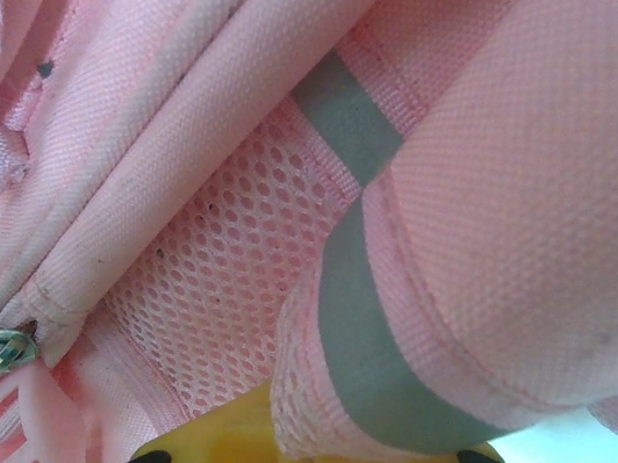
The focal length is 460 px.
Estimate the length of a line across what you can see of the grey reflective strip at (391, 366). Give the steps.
True span ≈ 2.8 cm
Edge pixels: (323, 259), (445, 451)
Span in the image = √((445 − 323)² + (451 − 259)²) = 227 px
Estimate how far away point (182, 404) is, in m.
0.103
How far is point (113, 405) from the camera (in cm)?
10.7
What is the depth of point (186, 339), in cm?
9.4
